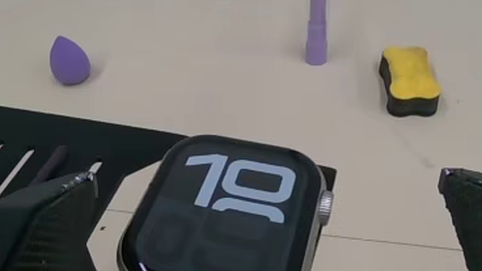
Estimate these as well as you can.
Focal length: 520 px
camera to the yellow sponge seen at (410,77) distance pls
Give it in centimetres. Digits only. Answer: 39.1
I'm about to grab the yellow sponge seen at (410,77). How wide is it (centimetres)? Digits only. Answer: 4.0
